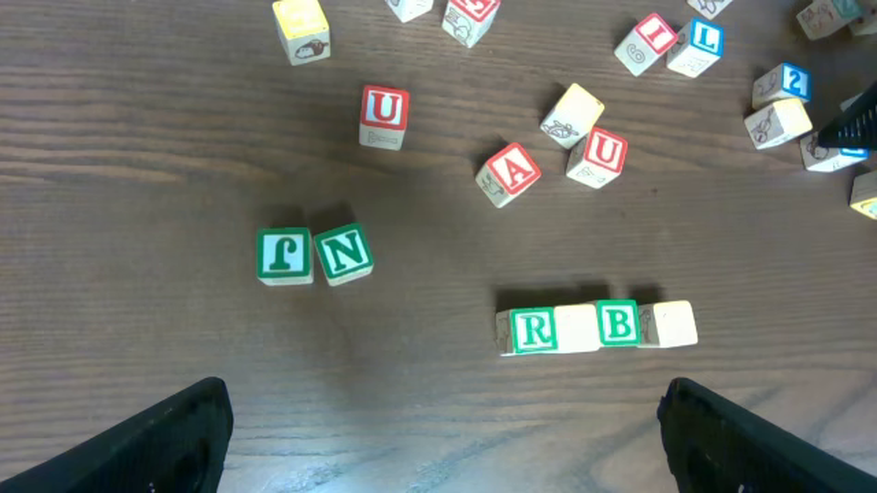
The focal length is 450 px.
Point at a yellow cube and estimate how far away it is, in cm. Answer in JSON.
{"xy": [303, 26], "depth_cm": 29.5}
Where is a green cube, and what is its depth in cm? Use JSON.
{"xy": [343, 244], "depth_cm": 26.9}
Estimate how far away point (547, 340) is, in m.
0.282
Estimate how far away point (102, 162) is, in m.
0.280
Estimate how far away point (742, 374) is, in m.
0.338
